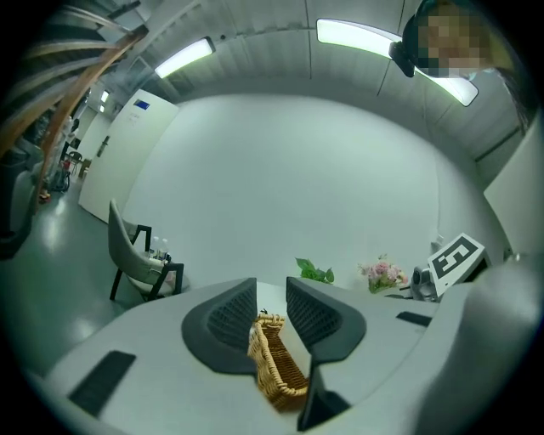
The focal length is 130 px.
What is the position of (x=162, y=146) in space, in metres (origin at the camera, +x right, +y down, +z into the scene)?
(-1.370, -0.882, 1.240)

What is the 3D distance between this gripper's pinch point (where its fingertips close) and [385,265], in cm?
63.8

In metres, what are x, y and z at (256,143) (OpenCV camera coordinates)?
(-0.105, -0.553, 0.902)

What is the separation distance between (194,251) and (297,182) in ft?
2.848

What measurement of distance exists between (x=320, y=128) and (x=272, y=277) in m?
1.071

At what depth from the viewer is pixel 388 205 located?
0.625 meters

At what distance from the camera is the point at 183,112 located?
4.327ft

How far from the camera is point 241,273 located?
74.0 cm

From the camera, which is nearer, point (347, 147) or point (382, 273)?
point (382, 273)

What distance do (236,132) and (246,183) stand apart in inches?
20.28

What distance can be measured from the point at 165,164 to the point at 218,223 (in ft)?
3.480

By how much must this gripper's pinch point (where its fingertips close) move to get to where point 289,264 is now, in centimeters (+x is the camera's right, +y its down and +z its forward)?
(10.0, 22.4, 58.0)

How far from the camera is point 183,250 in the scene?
34.27 inches

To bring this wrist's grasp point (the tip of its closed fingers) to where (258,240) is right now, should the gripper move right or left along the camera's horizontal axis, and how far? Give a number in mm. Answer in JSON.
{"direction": "left", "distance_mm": 76}

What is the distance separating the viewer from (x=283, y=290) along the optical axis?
54.9cm

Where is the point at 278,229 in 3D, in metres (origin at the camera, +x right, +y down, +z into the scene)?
(0.048, 0.084, 0.743)

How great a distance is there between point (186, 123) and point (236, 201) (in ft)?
4.468

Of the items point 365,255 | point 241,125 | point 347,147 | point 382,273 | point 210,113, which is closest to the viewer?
point 382,273

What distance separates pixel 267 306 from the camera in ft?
1.237

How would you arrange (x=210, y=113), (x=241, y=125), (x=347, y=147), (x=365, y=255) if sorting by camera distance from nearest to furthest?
(x=365, y=255)
(x=347, y=147)
(x=241, y=125)
(x=210, y=113)

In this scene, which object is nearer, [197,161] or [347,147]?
[347,147]

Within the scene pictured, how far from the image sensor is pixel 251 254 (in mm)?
751

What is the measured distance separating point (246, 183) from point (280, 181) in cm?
22.7

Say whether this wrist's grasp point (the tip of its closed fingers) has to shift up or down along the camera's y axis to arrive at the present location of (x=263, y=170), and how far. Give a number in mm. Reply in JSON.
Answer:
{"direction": "up", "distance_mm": 359}

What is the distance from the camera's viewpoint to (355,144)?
736mm

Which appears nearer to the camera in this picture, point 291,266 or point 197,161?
point 291,266

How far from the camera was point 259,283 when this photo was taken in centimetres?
52.6
